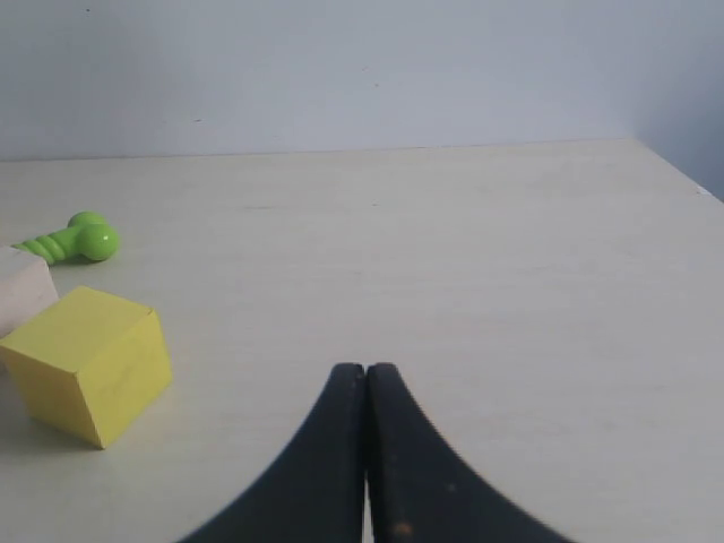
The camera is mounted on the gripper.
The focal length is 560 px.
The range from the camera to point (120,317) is 33 cm.
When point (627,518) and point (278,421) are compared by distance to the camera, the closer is point (627,518).
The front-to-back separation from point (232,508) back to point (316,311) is 36 cm.
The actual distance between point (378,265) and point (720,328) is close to 26 cm.
